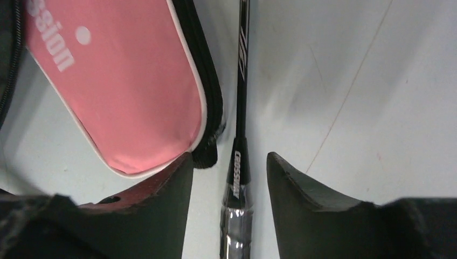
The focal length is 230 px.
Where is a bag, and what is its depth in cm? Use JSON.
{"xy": [119, 50], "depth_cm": 14.2}
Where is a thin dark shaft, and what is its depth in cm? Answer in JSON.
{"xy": [243, 46], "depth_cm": 16.0}
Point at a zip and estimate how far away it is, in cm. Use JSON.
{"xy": [18, 39], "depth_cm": 15.8}
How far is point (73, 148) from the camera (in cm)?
20.0
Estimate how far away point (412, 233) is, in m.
0.034
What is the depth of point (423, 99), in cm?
15.2
